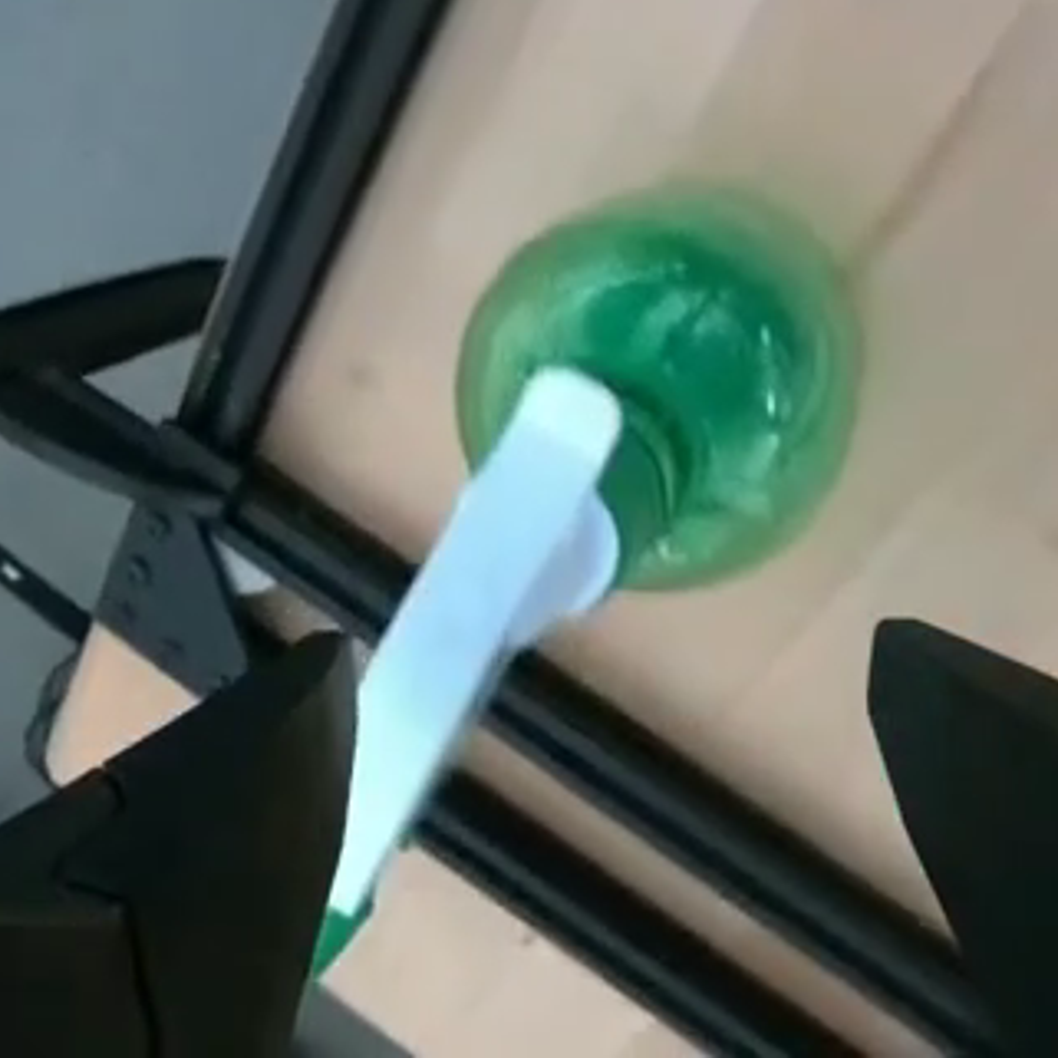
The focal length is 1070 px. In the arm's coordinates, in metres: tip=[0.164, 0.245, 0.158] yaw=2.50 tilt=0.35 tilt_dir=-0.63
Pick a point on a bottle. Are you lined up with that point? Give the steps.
Bottle: at (680, 397)
Spot straight below the gripper: (754, 390)
Offset right in the picture ≈ -0.011 m
Offset up in the picture ≈ 0.000 m
Picture right, in the arm's axes = (cos(yaw), sin(yaw)) = (cos(2.50), sin(2.50)) = (-0.801, 0.598)
Picture up, in the arm's axes = (-sin(yaw), cos(yaw)) = (-0.598, -0.801)
Move = offset right * picture right + offset up * picture up = -0.011 * (-0.801, 0.598) + 0.000 * (-0.598, -0.801) = (0.009, -0.007) m
New position = tip + move = (0.164, 0.245) + (0.009, -0.007) = (0.173, 0.238) m
Distance to move = sqrt(0.009^2 + (-0.007)^2) = 0.011 m
Lined up (within 0.02 m)? 0.011 < 0.02, so yes
